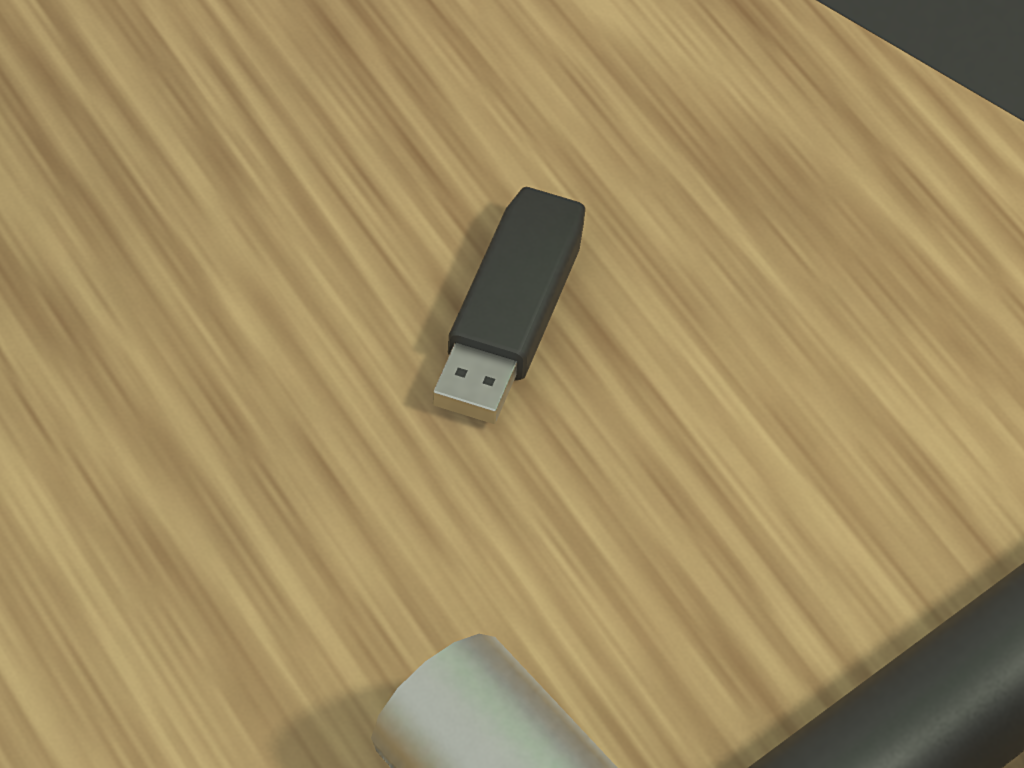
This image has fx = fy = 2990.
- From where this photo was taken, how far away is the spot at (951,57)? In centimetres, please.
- 59.7 cm
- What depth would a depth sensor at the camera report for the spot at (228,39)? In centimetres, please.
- 59.1 cm
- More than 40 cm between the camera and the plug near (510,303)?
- yes
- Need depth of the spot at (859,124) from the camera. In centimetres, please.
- 58.6 cm
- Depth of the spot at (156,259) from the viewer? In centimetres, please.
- 55.7 cm
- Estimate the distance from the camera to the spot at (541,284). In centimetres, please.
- 54.7 cm
